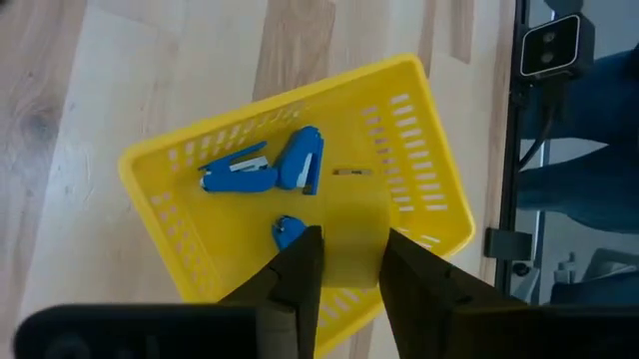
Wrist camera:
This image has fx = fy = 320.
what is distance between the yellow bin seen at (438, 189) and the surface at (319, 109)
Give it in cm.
My estimate is 9 centimetres.
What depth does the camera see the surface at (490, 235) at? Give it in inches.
11 inches.
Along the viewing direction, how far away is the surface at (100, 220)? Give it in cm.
The depth is 16 centimetres.
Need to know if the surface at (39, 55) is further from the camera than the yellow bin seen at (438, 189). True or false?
False
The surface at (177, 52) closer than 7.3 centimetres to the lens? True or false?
False
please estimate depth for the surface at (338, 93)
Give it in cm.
Close to 17 centimetres.
